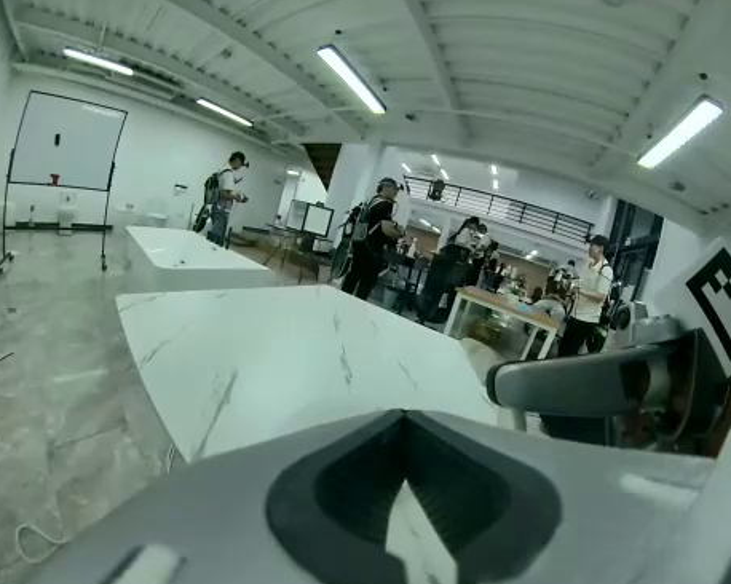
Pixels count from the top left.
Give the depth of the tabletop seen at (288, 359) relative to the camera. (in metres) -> 0.41 meters
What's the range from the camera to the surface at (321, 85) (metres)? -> 2.92 meters
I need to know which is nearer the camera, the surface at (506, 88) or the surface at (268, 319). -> The surface at (268, 319)
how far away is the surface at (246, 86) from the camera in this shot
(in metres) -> 3.24 meters
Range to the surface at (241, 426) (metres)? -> 0.25 meters
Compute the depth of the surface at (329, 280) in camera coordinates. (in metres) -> 4.32 meters
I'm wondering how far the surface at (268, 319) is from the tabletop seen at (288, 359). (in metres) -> 0.16 meters
